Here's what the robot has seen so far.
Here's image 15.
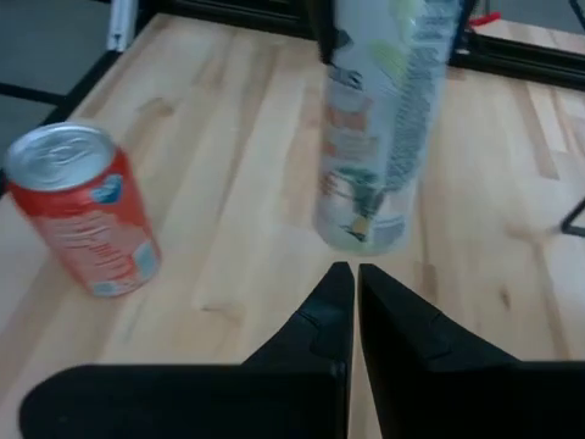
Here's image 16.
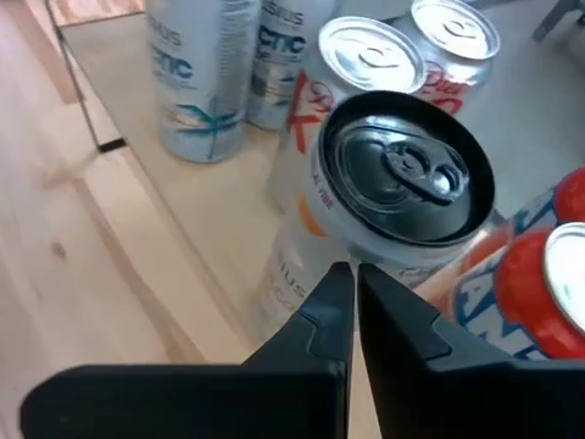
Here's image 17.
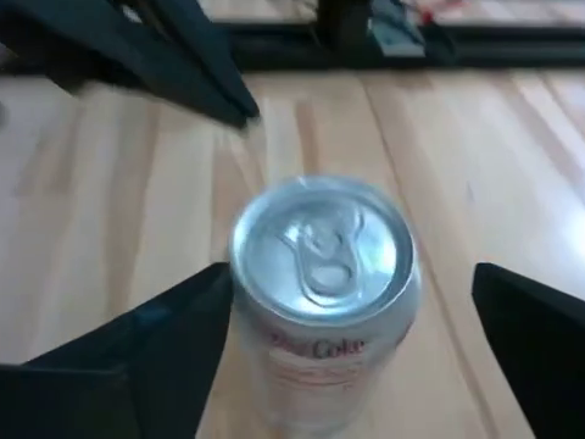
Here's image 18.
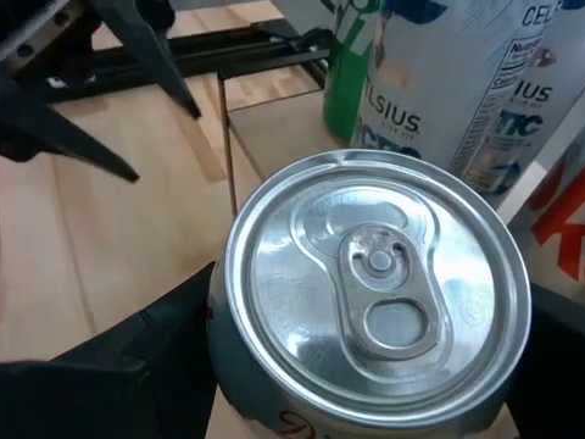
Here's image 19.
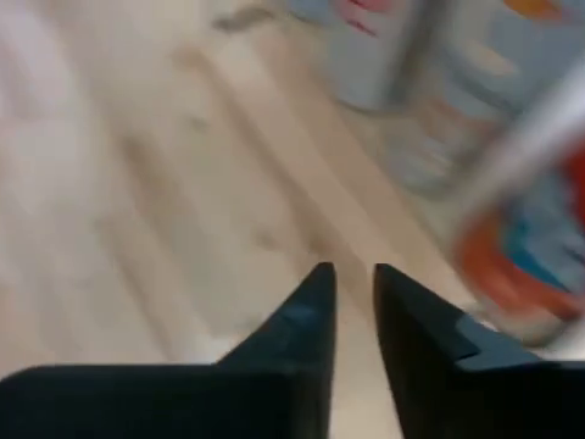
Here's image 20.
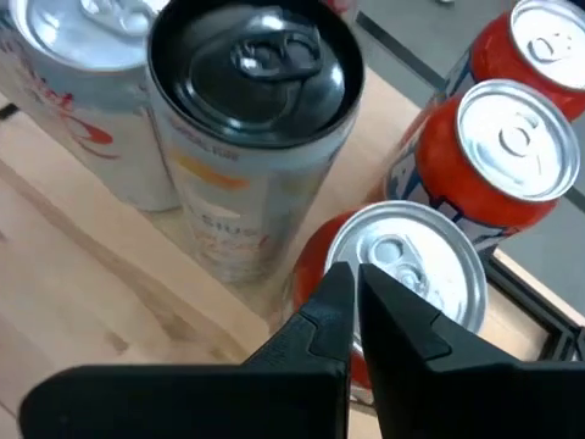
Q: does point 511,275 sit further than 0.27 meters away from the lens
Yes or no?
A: yes
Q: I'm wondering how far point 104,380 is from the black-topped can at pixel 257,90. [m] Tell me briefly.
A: About 0.077 meters apart.
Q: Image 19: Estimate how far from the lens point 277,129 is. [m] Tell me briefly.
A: The depth is 0.412 meters.
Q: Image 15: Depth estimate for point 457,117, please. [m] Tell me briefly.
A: I'd estimate 0.478 meters.
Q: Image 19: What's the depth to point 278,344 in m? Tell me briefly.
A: 0.064 meters or so.
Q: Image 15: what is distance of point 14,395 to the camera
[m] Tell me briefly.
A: I'd say 0.269 meters.
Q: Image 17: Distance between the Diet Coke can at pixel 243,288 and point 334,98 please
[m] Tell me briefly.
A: roughly 0.295 meters
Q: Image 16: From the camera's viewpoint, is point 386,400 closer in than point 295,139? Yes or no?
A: yes
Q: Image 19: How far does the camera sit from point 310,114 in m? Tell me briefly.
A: Looks like 0.417 meters.
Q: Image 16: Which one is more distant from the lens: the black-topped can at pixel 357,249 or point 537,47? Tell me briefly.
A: That's point 537,47.
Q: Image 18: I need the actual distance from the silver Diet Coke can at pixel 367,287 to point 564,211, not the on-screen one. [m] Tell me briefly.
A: My estimate is 0.116 meters.
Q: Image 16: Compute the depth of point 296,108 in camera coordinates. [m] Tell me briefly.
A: Its depth is about 0.201 meters.
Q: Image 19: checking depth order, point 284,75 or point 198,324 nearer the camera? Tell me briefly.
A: point 198,324
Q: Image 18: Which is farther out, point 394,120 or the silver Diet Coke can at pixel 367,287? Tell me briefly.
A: Point 394,120, I'd say.
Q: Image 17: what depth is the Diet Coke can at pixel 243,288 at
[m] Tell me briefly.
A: About 0.110 meters.
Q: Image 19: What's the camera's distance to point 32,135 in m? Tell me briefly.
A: The camera is 0.413 meters from point 32,135.
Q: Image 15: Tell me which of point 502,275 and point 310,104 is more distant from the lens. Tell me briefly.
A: Farther: point 310,104
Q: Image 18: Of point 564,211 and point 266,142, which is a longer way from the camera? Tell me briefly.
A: Farther: point 266,142
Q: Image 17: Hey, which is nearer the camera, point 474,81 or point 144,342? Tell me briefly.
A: Point 144,342 is closer to the camera.
